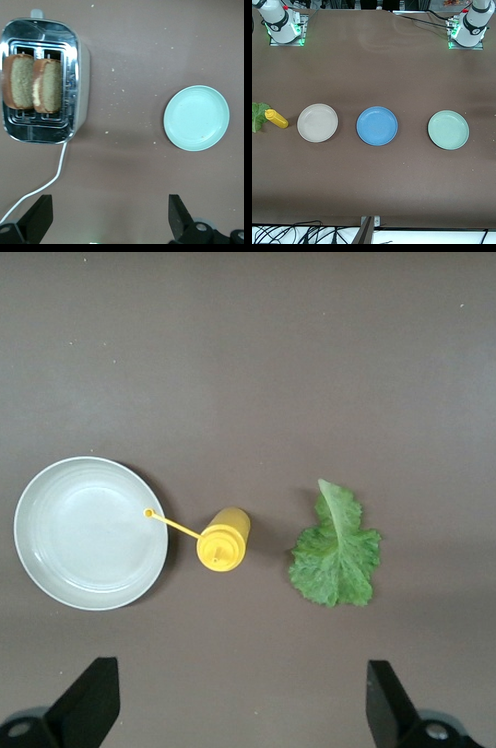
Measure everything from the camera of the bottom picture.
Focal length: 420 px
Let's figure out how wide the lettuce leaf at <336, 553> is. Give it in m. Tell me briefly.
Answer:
It measures about 0.106 m.
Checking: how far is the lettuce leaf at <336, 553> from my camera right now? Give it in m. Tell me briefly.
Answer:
Maybe 0.530 m.
